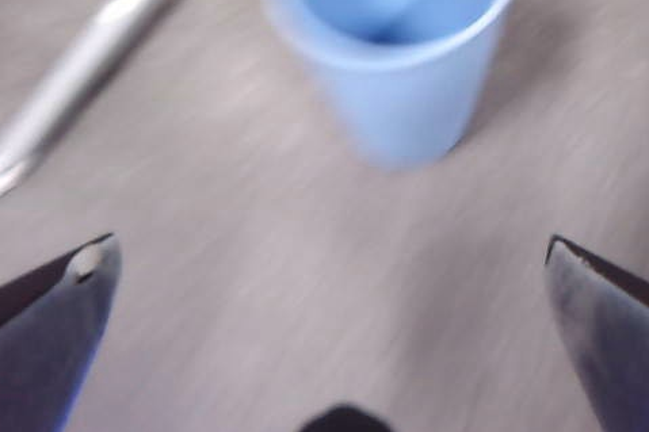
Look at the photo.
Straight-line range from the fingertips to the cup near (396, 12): 16.0 cm.
